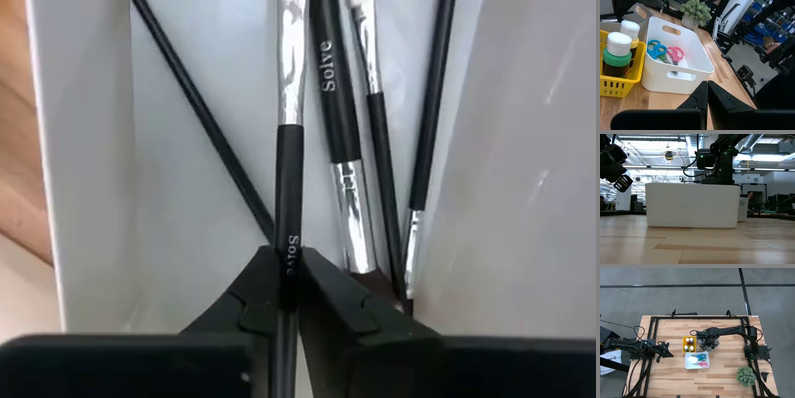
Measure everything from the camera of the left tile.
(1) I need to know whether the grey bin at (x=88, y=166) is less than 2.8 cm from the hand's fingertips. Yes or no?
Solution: No
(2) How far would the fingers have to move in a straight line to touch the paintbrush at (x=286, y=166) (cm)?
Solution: 3 cm away.
